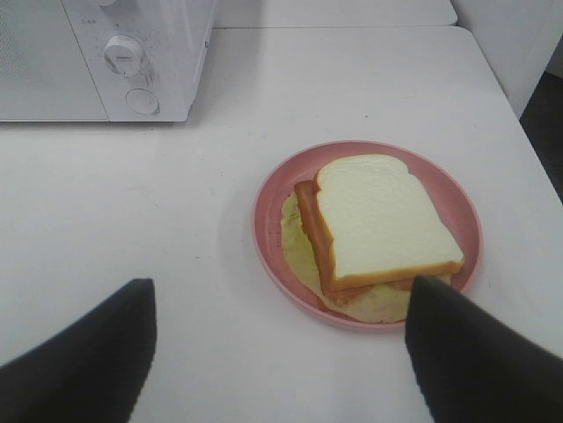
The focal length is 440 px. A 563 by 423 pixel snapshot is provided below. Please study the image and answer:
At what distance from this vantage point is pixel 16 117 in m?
0.526

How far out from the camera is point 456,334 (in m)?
0.093

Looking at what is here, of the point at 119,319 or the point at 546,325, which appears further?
the point at 546,325

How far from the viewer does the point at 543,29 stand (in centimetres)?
52.2

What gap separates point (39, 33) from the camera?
445 mm

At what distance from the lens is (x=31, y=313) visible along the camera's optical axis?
0.384 m

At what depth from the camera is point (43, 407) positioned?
2.55 inches

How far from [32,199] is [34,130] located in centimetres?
11.7

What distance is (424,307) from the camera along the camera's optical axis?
109 millimetres

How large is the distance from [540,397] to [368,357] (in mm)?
300

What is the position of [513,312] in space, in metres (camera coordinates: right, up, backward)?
(0.194, -0.099, -0.372)

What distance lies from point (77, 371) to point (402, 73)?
1.992 ft

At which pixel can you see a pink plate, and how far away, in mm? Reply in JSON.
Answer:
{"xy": [281, 189], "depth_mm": 449}

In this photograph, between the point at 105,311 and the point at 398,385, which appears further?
the point at 398,385

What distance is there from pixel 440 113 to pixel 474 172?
0.105m

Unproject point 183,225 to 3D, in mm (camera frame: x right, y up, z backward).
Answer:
(-99, -31, -443)

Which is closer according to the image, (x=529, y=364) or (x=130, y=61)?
(x=529, y=364)

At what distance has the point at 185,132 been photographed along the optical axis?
0.538 metres
